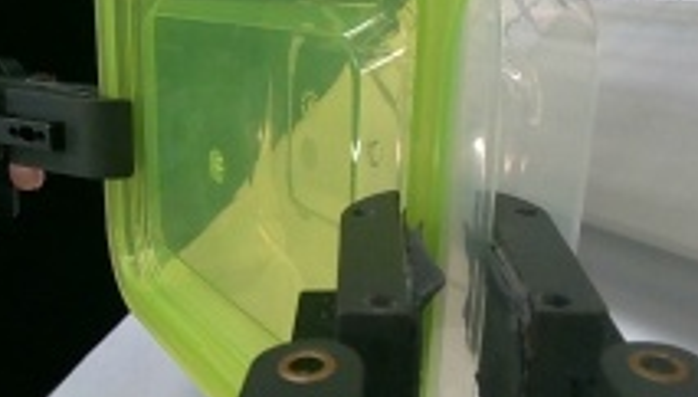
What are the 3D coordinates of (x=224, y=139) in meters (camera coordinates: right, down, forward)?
(-0.034, -0.016, 0.200)

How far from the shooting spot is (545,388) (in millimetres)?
72

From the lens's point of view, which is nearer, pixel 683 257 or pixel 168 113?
pixel 168 113

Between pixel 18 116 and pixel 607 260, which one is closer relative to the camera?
pixel 18 116

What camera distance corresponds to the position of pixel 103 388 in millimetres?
509

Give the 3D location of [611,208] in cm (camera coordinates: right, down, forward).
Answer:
(12.9, 0.5, 34.6)

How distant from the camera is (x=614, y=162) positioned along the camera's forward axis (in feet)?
1.19

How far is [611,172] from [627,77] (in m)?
0.07

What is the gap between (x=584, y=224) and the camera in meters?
0.36

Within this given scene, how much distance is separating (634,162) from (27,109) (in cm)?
27.5

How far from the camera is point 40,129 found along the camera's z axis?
0.23 metres

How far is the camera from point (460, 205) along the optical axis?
92 mm

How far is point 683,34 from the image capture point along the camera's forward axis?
0.39 meters

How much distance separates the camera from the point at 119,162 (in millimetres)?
230

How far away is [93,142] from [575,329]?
0.19 m

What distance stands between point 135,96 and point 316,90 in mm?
68

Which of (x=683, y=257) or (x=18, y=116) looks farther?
(x=683, y=257)

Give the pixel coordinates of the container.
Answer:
(293,100)
